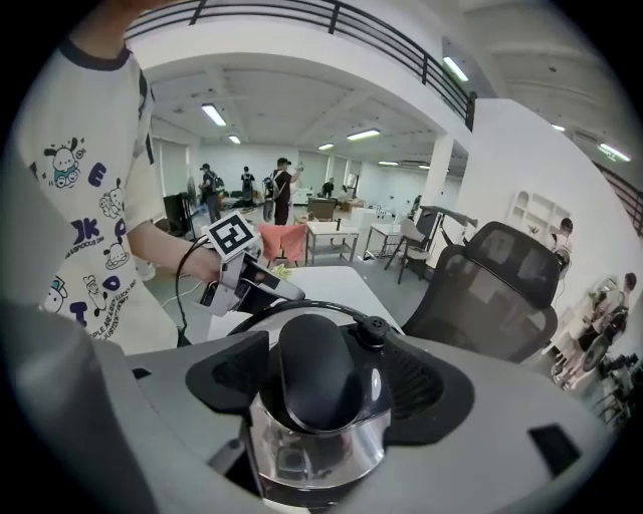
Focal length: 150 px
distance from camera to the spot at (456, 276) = 0.483 metres
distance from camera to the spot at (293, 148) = 5.263 metres
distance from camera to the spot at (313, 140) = 4.482 metres
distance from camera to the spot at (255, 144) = 4.611 metres
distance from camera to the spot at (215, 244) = 0.190 metres
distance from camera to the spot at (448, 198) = 3.912 metres
